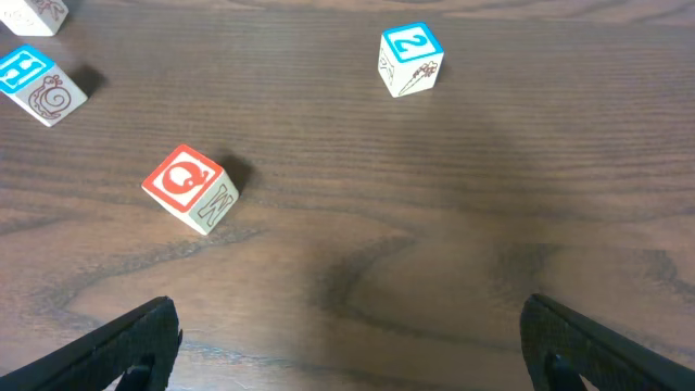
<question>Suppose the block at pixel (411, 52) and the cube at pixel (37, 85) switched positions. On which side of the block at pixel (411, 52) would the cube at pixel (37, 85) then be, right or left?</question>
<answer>right</answer>
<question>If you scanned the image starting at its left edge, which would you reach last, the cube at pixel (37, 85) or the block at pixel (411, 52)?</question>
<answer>the block</answer>
